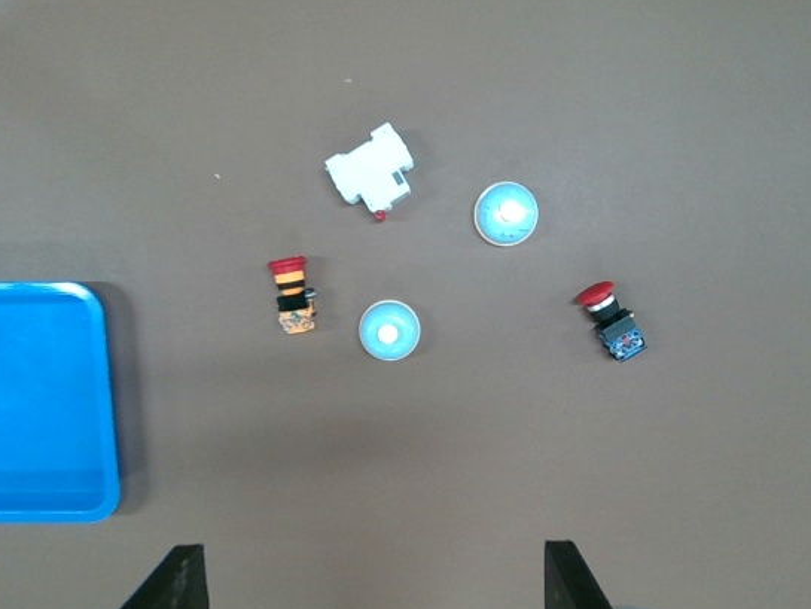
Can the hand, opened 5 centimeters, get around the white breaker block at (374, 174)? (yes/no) No.
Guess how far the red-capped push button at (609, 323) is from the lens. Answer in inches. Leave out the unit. 22.8
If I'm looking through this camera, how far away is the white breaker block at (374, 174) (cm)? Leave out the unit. 56.2
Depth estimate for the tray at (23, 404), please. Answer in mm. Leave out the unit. 641
